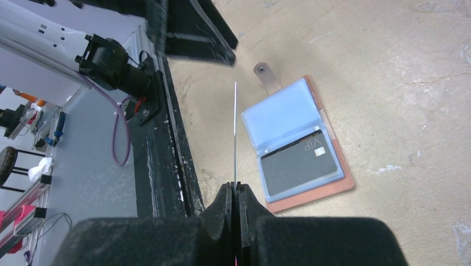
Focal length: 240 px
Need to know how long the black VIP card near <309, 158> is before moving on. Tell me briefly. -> Somewhere around 84 millimeters.
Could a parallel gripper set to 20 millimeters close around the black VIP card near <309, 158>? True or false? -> false
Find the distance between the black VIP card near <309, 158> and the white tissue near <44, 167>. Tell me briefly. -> Straight line: 843 millimeters.
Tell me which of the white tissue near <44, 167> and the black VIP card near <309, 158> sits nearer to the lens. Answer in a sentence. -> The black VIP card is the nearer one.
